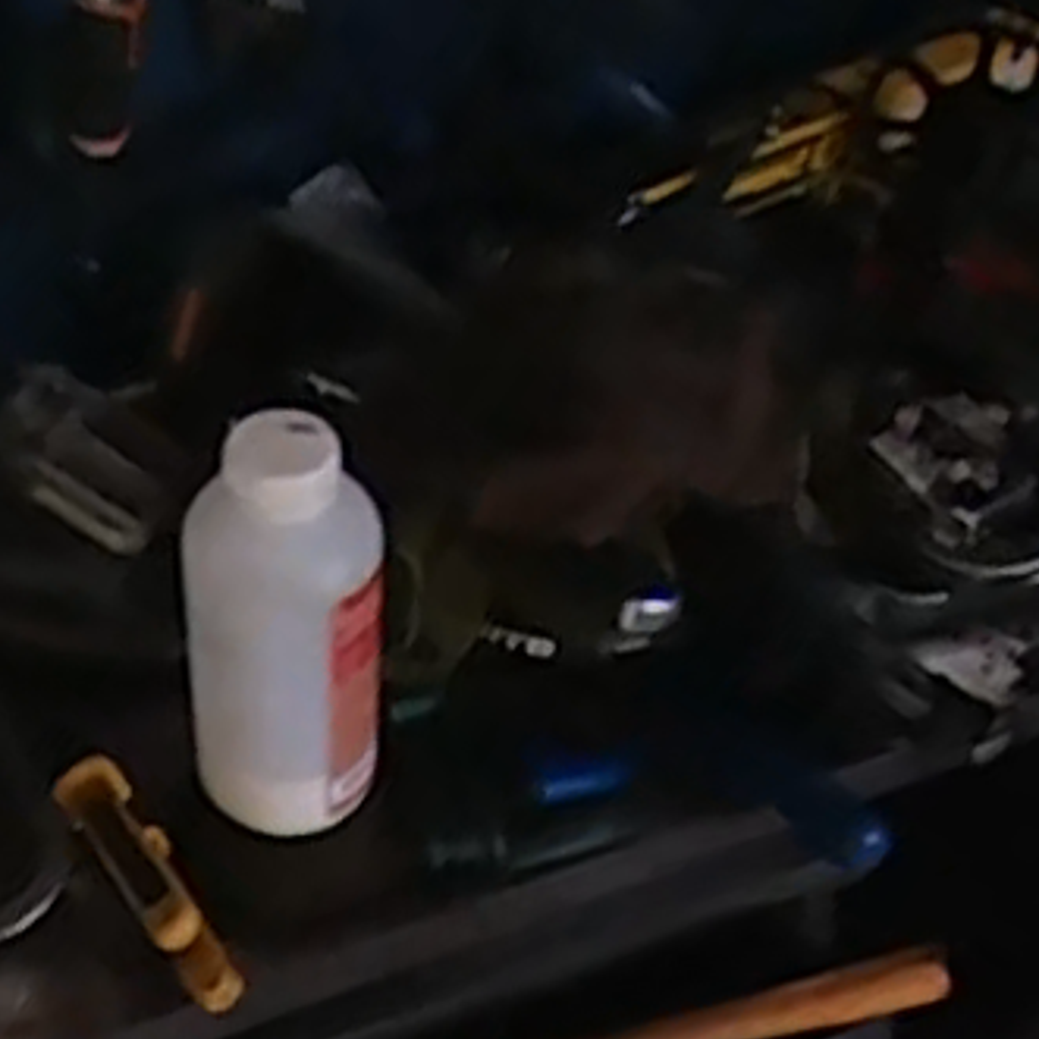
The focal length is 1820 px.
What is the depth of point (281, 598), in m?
0.667
